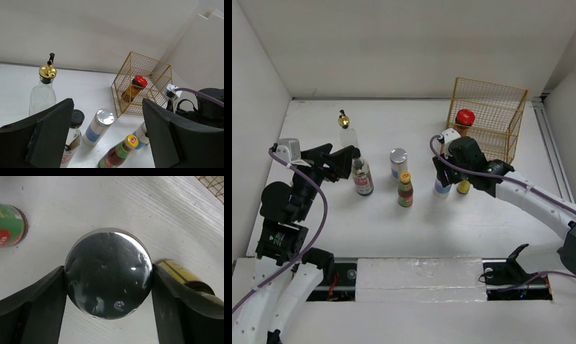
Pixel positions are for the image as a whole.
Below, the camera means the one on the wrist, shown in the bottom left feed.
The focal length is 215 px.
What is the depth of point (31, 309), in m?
0.08
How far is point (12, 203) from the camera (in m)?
0.28
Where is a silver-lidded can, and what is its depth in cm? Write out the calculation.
Location: (108, 266)
Endpoints: (108, 228), (108, 319)
Size in the image = 319 - 228 = 91 px
True size ~ 5.5 cm
Depth = focal length * true size / size in the image = 215 * 5.5 / 91 = 13.0 cm
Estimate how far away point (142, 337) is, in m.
0.29
